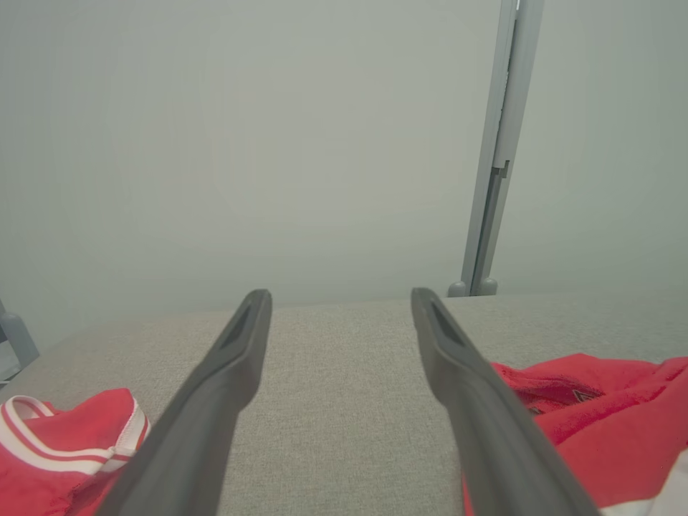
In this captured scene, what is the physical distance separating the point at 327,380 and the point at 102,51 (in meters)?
0.607

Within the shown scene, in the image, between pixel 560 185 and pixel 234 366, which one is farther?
pixel 560 185

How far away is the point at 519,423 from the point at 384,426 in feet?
0.790

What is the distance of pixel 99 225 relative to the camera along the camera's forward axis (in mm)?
653

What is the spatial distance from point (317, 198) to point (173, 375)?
0.425 meters

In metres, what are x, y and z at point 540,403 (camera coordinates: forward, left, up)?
(0.267, -0.154, -0.114)

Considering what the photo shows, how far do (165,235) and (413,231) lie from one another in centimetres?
48.9

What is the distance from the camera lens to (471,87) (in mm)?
631

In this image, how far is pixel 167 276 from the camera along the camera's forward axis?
70.8cm

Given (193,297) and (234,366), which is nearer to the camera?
(234,366)

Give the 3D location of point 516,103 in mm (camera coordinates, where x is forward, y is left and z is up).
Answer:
(654, -320, 287)

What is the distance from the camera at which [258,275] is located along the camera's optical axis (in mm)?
731

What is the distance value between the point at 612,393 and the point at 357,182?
526 mm

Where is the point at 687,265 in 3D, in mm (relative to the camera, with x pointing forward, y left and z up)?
(822, -844, -17)

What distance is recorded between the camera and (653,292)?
0.497 metres

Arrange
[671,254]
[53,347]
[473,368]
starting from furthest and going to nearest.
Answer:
[671,254], [53,347], [473,368]

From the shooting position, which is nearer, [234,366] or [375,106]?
[234,366]

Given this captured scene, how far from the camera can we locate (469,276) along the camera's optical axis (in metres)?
0.793

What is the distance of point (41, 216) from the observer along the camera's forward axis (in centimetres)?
63.3

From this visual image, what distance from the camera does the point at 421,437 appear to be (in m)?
0.267

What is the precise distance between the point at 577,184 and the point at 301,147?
22.46 inches

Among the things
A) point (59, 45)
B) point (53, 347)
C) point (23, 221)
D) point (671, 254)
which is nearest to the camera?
point (53, 347)

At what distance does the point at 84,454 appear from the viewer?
21.4cm
